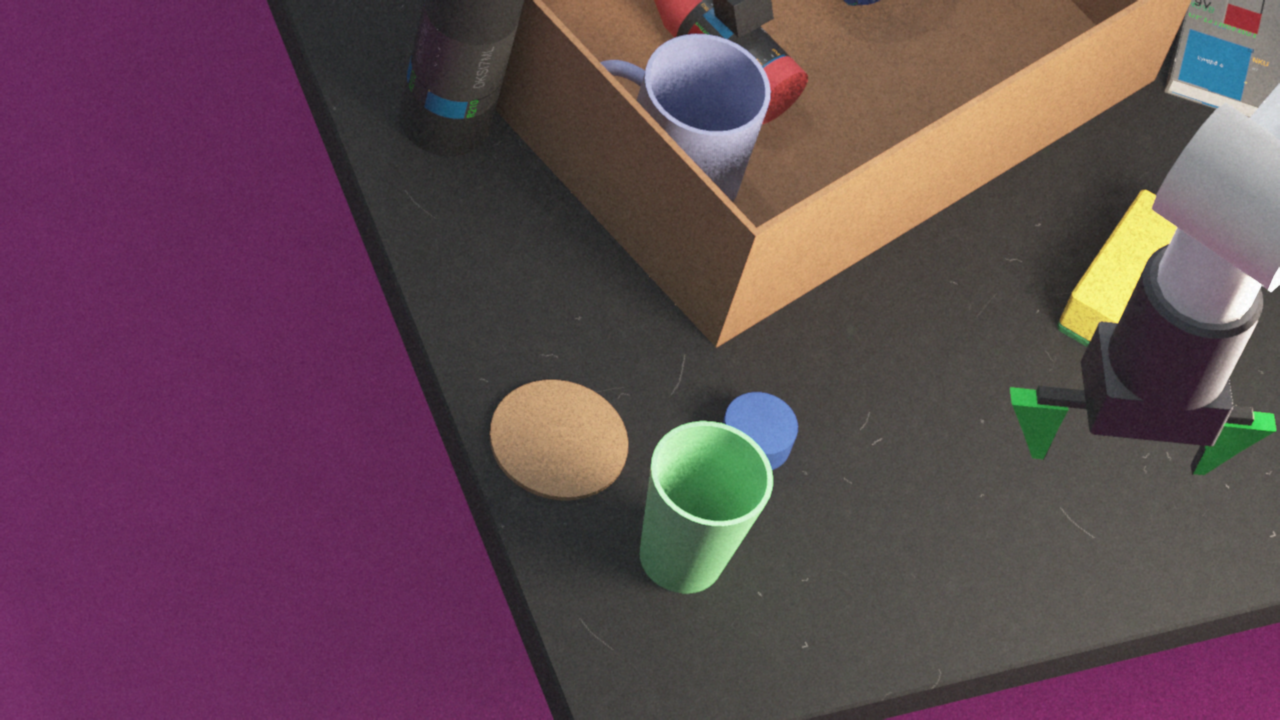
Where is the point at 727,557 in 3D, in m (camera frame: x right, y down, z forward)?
(0.052, 0.118, 2.565)

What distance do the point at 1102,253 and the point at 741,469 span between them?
329mm

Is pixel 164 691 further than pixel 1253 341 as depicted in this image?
Yes

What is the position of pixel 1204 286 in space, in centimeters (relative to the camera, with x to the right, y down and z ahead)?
(28.1, -3.7, 213.6)

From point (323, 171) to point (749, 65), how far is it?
87.5 cm

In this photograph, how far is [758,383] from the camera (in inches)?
105.91

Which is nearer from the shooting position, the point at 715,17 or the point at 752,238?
the point at 752,238

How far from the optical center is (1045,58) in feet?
8.947

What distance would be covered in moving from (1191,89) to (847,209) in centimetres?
33.0

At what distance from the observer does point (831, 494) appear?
2653mm

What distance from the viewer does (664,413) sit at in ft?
8.739

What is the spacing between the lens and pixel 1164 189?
2101 millimetres

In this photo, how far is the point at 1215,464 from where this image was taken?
2.284 metres

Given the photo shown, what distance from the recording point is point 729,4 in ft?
9.048

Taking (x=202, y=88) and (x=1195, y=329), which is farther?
(x=202, y=88)

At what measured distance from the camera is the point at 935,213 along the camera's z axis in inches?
109.98

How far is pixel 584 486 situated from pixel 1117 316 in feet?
1.207
